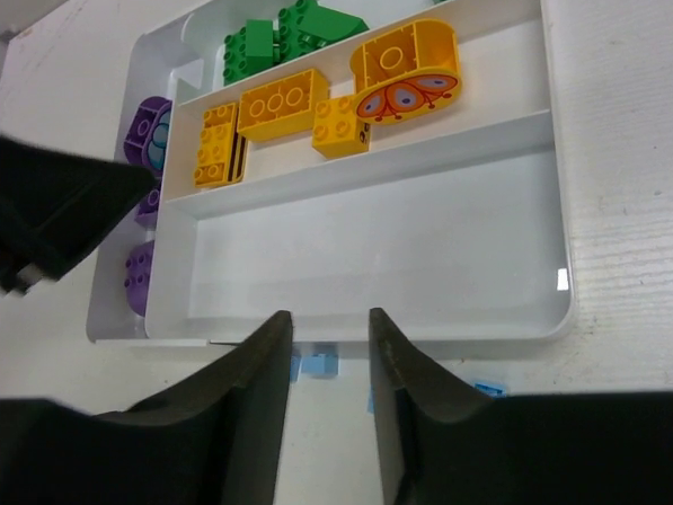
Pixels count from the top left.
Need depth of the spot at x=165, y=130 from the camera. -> 13.9 inches.
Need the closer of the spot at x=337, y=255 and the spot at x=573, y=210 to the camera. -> The spot at x=573, y=210.
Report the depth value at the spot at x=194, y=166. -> 13.5 inches.
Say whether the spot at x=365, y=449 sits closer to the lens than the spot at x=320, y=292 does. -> Yes.
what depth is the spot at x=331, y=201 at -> 11.4 inches.
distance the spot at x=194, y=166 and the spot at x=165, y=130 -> 1.6 inches.
